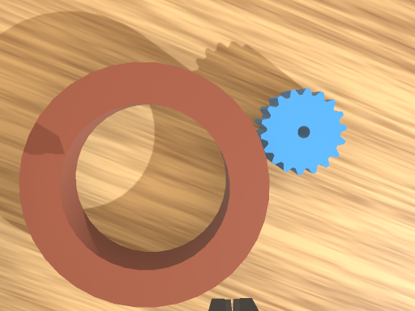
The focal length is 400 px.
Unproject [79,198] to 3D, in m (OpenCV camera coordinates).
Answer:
(-0.065, 0.022, 0.205)

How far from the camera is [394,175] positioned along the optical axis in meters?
0.21

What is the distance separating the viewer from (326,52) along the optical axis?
20.0 centimetres

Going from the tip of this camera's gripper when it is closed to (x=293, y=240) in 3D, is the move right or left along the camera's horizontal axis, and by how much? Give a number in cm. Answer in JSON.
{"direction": "right", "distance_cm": 3.7}

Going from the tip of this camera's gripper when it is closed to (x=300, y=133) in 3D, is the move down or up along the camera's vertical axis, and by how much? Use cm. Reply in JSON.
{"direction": "up", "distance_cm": 6.2}

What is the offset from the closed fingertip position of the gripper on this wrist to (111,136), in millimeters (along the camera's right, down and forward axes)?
(-56, -61, 64)

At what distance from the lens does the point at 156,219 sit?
0.681 feet

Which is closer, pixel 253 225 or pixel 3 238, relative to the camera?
pixel 253 225

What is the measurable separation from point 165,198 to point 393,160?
0.390 ft

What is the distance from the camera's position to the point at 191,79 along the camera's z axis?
176mm

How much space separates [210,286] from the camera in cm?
18.7

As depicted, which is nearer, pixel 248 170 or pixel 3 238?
pixel 248 170

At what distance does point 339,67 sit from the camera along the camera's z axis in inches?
7.93

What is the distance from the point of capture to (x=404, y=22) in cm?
20.0

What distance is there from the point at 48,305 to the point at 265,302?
0.373ft

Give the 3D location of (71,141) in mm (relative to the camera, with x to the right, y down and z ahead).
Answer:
(-60, -6, 178)

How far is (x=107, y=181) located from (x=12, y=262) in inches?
2.56

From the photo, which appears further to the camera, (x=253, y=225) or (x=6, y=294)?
(x=6, y=294)

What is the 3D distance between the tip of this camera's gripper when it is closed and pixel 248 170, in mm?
63

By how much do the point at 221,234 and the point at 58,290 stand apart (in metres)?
0.09

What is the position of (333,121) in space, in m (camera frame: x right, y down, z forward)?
(0.057, -0.015, 0.182)

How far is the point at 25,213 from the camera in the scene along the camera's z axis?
0.593 ft

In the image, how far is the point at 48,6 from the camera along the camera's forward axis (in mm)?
194

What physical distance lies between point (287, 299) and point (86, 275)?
105 millimetres
